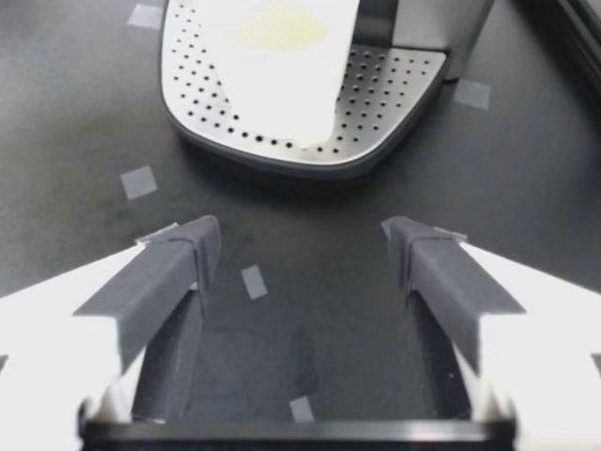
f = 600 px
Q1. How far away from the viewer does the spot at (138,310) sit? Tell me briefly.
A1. About 0.077 m.

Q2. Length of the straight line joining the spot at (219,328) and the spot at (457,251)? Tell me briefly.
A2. About 0.259 m.

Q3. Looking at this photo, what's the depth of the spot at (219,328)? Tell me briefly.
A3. Roughly 0.341 m.

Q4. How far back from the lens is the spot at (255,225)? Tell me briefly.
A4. Looks like 0.366 m.

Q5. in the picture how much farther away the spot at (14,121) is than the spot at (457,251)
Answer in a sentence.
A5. The gap is 0.301 m.

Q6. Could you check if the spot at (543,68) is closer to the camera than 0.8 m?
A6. Yes.

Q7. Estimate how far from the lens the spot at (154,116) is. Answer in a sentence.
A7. It's roughly 0.398 m from the lens.

